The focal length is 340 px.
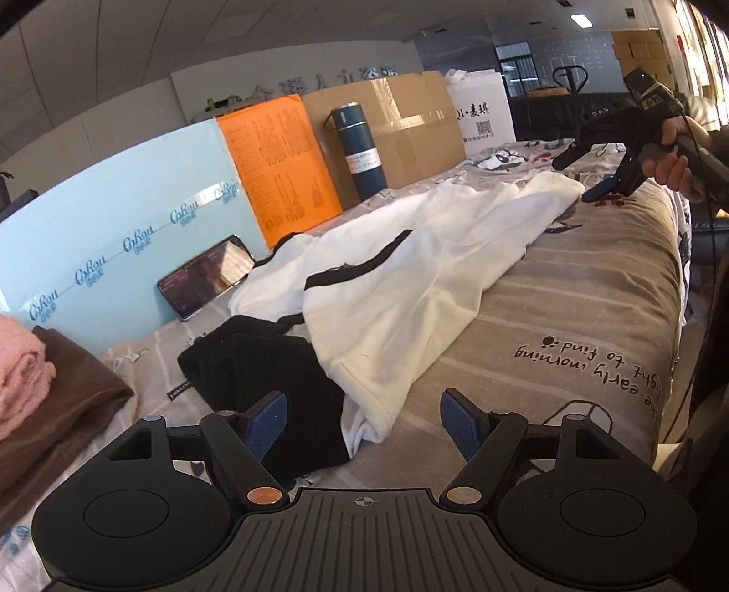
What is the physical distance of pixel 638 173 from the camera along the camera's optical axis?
290mm

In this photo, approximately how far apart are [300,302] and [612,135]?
1.248 ft

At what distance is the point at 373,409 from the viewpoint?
16.6cm

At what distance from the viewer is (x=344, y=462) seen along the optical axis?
15.9 centimetres

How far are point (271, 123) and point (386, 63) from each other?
222.88 inches

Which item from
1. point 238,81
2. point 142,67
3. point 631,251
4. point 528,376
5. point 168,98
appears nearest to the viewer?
point 528,376

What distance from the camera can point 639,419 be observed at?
11.5 centimetres

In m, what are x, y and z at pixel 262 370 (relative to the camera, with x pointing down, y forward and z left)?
(0.035, 0.205, 0.064)

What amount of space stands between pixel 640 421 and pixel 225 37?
425.9 cm

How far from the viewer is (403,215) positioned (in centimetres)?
47.9

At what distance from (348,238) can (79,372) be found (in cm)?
36.6

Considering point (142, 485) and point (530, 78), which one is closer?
point (142, 485)

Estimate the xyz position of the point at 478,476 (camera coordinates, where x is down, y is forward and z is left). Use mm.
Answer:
(35, 66, -24)

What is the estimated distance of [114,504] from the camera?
0.046 metres

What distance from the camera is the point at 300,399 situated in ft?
0.626

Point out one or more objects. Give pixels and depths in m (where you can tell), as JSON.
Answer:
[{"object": "white shirt", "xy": [424, 255]}, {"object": "phone", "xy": [206, 276], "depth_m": 0.479}, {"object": "blue board", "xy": [114, 237], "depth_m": 0.374}, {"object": "printed bedsheet", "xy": [592, 292], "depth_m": 0.202}]

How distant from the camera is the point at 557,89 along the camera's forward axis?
1684 millimetres

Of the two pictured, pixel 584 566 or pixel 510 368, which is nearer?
pixel 584 566
